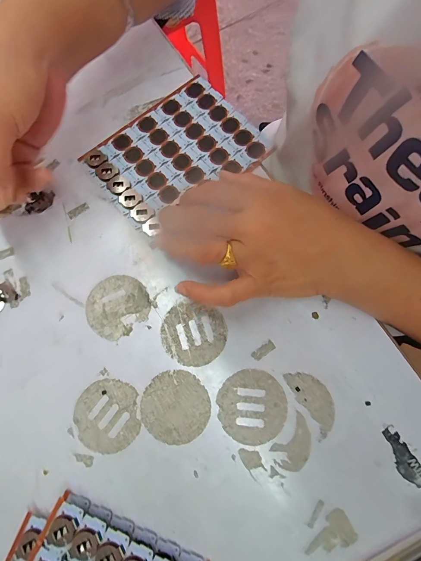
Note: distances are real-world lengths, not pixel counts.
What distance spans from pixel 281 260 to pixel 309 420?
0.128 m

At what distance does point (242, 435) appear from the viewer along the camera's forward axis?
231 mm

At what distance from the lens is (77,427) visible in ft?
0.771

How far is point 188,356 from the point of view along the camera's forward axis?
24.5 cm

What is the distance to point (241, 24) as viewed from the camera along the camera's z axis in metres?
1.310

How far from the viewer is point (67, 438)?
9.19 inches

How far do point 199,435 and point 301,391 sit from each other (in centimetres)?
8.8

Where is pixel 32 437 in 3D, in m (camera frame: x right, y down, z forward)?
(-0.140, 0.124, 0.235)

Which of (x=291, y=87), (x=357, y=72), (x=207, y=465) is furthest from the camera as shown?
(x=291, y=87)

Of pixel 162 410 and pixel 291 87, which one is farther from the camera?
pixel 291 87

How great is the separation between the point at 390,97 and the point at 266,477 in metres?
0.270

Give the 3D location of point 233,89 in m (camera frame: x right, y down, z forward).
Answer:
(0.095, -0.798, 1.249)

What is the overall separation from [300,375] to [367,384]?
0.171 ft

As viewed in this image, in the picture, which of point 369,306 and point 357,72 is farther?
point 369,306

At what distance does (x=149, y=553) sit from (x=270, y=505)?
0.089m

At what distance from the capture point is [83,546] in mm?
200

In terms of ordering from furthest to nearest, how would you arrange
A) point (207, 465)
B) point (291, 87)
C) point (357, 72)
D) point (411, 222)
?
1. point (291, 87)
2. point (207, 465)
3. point (411, 222)
4. point (357, 72)

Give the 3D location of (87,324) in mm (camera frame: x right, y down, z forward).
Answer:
(-104, 37, 252)

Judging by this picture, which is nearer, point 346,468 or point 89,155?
point 346,468

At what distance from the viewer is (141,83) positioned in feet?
1.007

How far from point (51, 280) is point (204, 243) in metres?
0.144

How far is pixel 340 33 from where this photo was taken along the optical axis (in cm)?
19.1

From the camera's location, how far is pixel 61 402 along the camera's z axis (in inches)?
9.47
